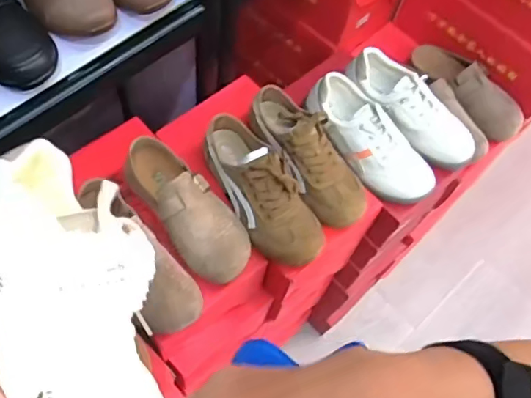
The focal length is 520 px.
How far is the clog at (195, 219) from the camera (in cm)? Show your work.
Opposite edges: (137, 138), (237, 276)
Physical size across the view ≈ 22.3 cm
Size in the image = √((237 − 137)² + (276 − 138)²) = 170 px
Depth = focal length × physical size / size in the image = 520 × 22.3 / 170 = 68.2 cm
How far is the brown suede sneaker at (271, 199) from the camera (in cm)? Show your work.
Opposite edges: (218, 115), (303, 266)
Physical size across the view ≈ 23.3 cm
Size in the image = √((303 − 218)² + (266 − 115)²) = 173 px
Depth = focal length × physical size / size in the image = 520 × 23.3 / 173 = 70.0 cm
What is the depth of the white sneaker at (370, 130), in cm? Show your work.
Opposite edges: (319, 79), (419, 201)
Physical size across the view ≈ 23.2 cm
Size in the image = √((419 − 319)² + (201 − 79)²) = 158 px
Depth = focal length × physical size / size in the image = 520 × 23.2 / 158 = 76.4 cm
